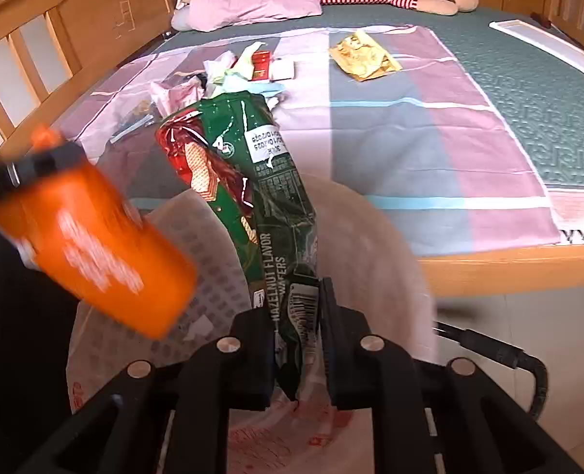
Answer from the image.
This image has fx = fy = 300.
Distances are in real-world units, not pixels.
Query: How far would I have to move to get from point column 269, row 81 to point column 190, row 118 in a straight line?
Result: 0.384 metres
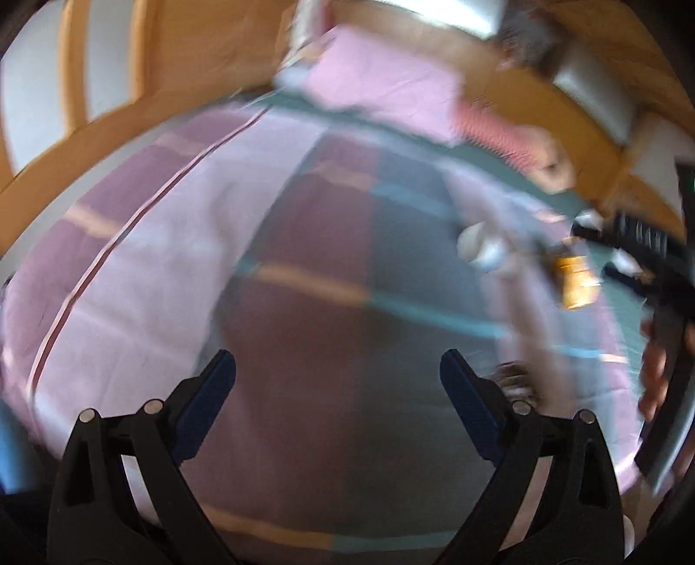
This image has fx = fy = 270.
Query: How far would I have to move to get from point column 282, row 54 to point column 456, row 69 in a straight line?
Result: 0.818 metres
